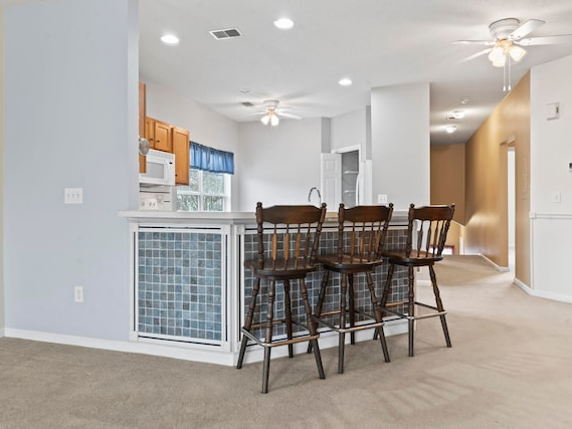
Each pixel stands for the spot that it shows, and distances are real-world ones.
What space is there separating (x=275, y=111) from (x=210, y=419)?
222 inches

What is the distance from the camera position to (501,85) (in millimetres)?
5831

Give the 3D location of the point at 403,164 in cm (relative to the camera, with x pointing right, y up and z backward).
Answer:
(157, 67, -580)

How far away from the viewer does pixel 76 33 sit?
3.21 m

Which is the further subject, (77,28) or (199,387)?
(77,28)

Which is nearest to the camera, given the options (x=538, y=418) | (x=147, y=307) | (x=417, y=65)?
(x=538, y=418)

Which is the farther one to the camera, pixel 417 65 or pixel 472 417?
pixel 417 65

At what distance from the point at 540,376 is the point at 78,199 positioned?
3279 mm

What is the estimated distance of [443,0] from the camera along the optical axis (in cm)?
341

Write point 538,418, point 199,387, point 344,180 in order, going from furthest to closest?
point 344,180 > point 199,387 > point 538,418

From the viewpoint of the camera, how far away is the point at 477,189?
30.2 ft

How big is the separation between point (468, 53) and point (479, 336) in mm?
2951

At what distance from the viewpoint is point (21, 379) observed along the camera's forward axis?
2.56 meters

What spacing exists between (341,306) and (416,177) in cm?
345

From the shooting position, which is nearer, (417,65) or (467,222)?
(417,65)

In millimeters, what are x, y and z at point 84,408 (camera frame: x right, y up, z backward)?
(-1002, -967, -2185)

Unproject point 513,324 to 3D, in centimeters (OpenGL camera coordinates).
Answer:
(197, -95, -375)

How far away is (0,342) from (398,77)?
16.3ft

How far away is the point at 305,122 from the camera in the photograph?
8.23m

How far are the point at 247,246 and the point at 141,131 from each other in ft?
5.50

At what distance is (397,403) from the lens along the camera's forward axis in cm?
222

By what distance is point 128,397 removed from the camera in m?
2.31

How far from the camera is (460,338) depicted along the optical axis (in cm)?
333
